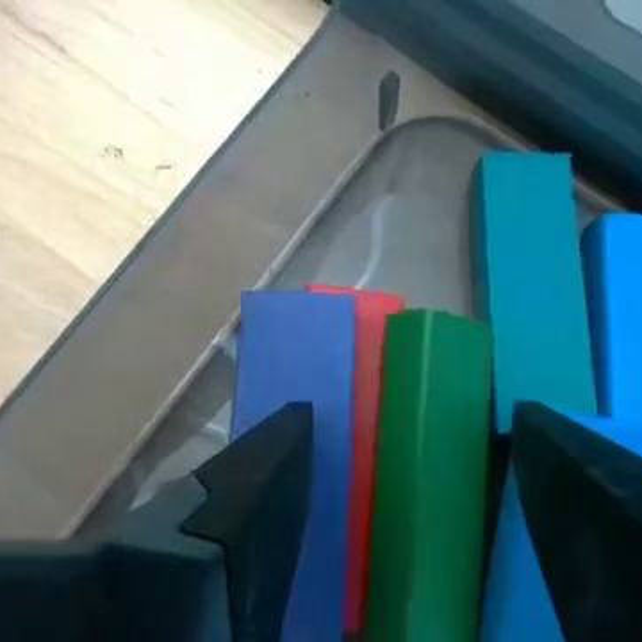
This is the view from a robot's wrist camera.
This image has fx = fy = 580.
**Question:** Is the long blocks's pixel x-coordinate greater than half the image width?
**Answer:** yes

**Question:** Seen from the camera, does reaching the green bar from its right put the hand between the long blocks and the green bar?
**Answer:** yes

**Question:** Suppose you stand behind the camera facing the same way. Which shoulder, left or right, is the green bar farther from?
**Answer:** left

